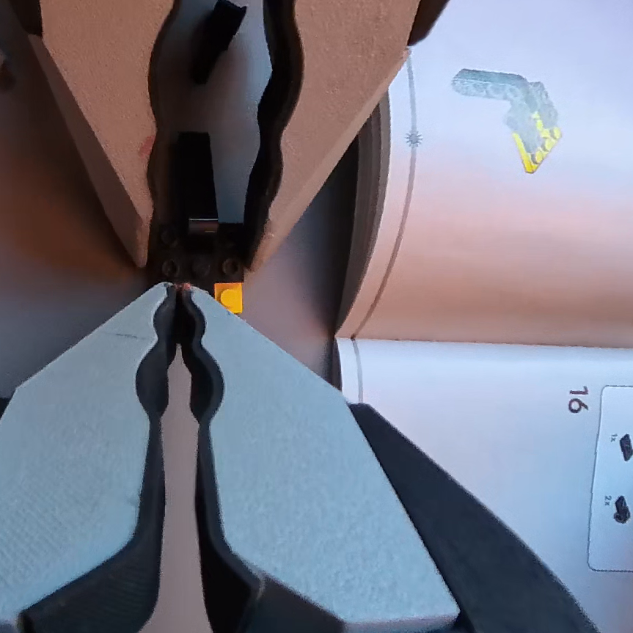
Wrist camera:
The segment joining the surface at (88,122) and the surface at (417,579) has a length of 0.099 m.
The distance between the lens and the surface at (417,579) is 0.072 m.
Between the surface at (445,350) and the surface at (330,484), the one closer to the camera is the surface at (330,484).
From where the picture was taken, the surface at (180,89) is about 0.162 m away.
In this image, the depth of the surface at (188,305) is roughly 0.121 m.
